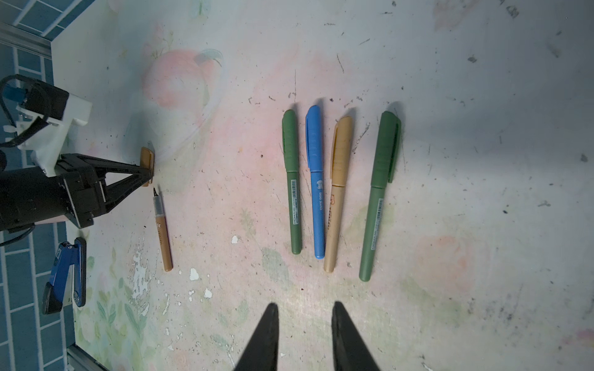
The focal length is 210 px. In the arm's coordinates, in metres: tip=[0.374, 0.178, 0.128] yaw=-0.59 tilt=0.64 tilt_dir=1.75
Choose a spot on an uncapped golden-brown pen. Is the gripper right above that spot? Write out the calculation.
Uncapped golden-brown pen: pixel (162, 231)
Where the gripper would land: (357, 247)
Offset right in the image ≈ -0.295 m
Offset up in the image ≈ -0.011 m (as if seen from straight overhead; perspective puts the point's pixel above the landing spot)
Image right, in the arm's axes = (cos(yaw), sin(yaw)) = (cos(-0.59), sin(-0.59)) = (0.831, -0.556)
Image up, in the arm's axes = (-sin(yaw), cos(yaw)) = (0.556, 0.831)
Move = offset right · image right + offset up · image up = -0.295 · (0.831, -0.556) + (-0.011) · (0.556, 0.831) = (-0.251, 0.155) m
Target = tip + move = (0.374, 0.178) + (-0.251, 0.155) = (0.123, 0.333) m
Length of the move = √((-0.251)² + 0.155²) = 0.295 m
Lined up (within 0.02 m)? 0.295 ≥ 0.02, so no
